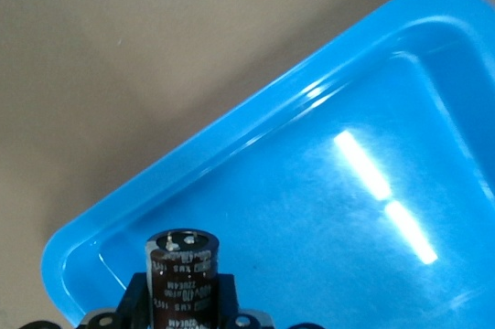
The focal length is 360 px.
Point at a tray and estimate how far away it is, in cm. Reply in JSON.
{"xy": [341, 187], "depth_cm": 19.4}
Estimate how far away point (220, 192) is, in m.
0.202
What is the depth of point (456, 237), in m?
0.196
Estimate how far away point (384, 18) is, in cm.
14.4
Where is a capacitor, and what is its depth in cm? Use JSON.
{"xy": [182, 256], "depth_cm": 13.8}
